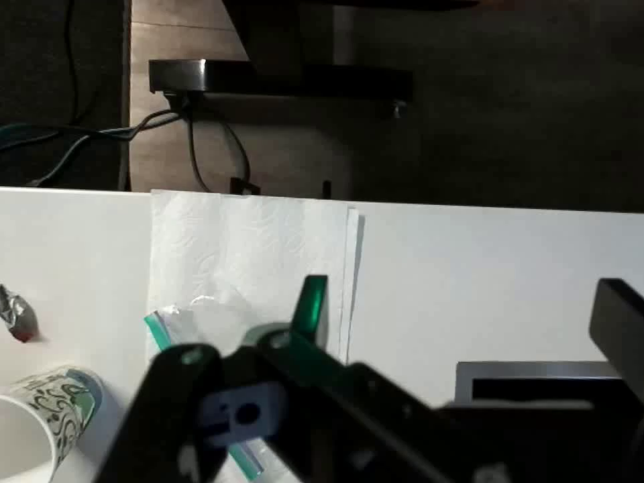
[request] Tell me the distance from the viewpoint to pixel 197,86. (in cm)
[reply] 120.3 cm
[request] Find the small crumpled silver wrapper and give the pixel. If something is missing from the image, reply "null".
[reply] 12,311
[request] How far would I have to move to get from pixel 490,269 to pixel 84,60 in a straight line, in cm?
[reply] 116.6 cm
